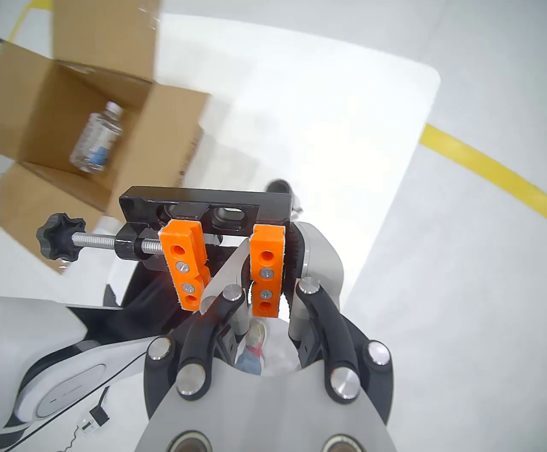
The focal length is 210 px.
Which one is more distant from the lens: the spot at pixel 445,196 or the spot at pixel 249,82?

spot at pixel 445,196

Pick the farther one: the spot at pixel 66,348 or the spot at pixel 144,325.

spot at pixel 144,325

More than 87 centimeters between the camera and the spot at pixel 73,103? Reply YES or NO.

NO

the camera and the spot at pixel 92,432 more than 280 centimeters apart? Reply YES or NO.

NO

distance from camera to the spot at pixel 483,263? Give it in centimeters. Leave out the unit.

94.9

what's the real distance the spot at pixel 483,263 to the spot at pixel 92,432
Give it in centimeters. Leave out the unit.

246.6

